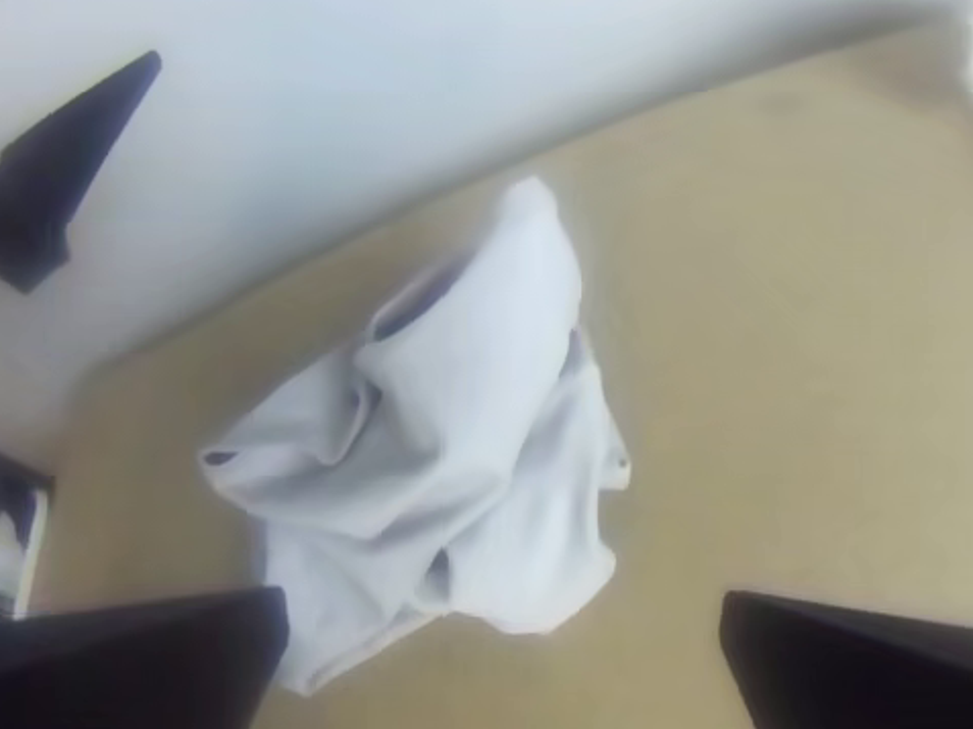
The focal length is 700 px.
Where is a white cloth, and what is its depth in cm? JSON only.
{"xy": [423, 460], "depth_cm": 29.3}
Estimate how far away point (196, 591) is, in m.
0.509
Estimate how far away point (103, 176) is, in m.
0.657
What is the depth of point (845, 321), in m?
0.315
